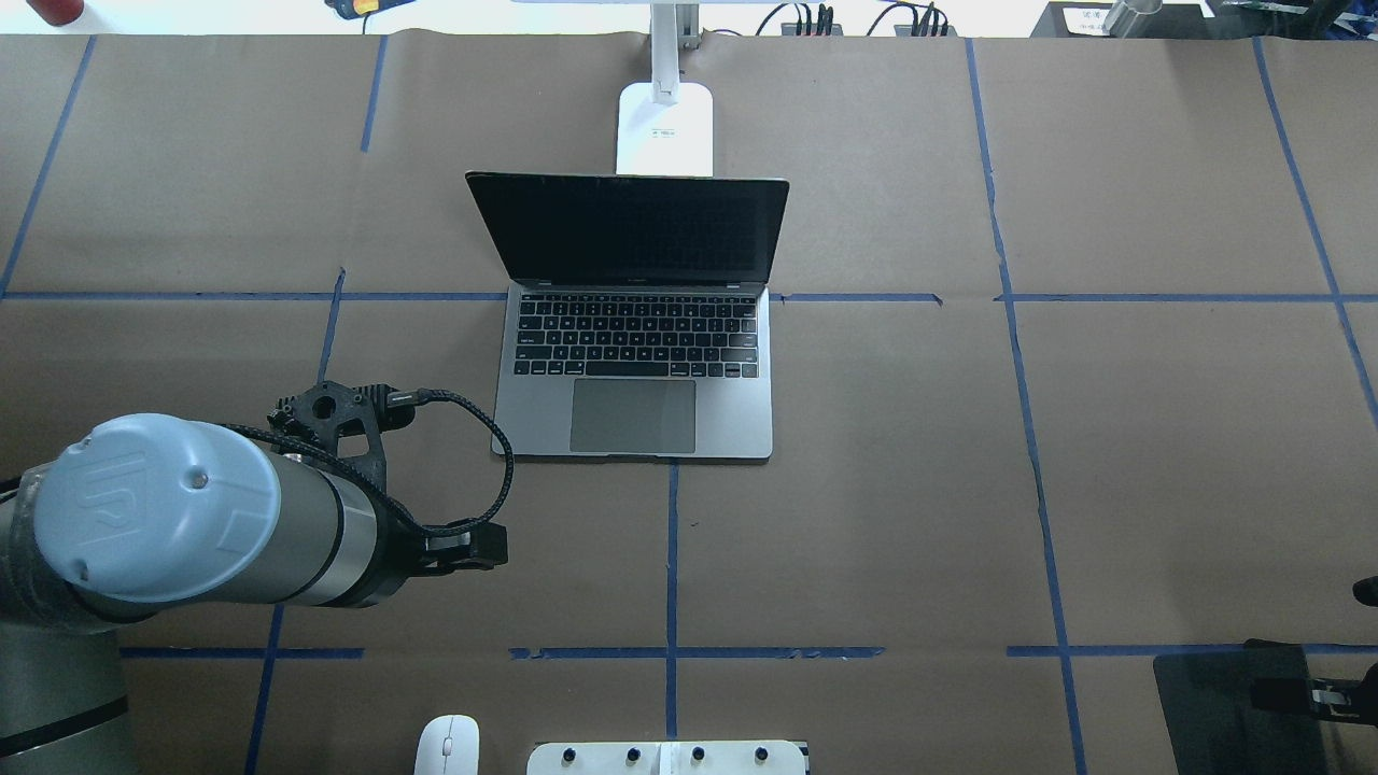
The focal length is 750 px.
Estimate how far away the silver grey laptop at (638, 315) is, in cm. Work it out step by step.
Physical size ~ 31.3 cm
Edges: (505, 315), (771, 315)
Apparent size = 771 - 505 = 266 px
Distance from the camera = focal length * physical size / apparent size = 750 * 31.3 / 266 = 88.3 cm
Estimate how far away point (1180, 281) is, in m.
0.909
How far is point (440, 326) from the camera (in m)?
0.886
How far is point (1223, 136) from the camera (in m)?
0.982
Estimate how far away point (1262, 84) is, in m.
1.025
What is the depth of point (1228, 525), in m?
0.807
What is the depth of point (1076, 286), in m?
0.903
